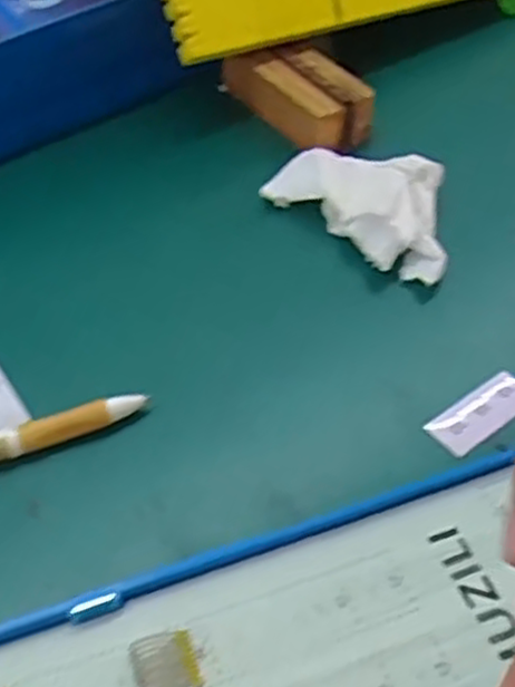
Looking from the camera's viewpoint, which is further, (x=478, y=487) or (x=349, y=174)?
(x=349, y=174)

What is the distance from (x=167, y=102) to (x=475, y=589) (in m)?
0.301

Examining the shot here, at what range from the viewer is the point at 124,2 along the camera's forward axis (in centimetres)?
41.2

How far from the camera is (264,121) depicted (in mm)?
461

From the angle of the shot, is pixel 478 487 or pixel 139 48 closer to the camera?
pixel 478 487

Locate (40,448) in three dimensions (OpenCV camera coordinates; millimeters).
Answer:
(-88, 42, 315)

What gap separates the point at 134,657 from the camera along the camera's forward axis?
0.864 feet

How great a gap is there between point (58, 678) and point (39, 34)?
11.97 inches

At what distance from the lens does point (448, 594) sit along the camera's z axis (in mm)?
283

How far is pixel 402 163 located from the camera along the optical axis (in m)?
0.412

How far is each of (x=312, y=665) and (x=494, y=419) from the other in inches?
4.95

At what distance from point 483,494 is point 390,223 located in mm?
135

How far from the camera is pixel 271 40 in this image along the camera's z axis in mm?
446

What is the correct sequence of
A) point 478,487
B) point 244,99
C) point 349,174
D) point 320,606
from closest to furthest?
point 320,606, point 478,487, point 349,174, point 244,99

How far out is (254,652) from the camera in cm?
26.8

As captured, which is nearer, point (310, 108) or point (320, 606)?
point (320, 606)

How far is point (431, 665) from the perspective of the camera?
0.878 feet

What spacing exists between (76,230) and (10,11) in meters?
0.135

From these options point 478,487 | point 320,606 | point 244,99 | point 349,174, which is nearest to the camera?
point 320,606

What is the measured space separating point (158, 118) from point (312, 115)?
8.9cm

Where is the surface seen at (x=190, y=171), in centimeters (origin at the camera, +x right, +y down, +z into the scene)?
(-4.0, -10.2, 46.8)

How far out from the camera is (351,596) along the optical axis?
11.10 inches

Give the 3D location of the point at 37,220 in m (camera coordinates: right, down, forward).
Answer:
(-0.138, -0.078, 0.487)
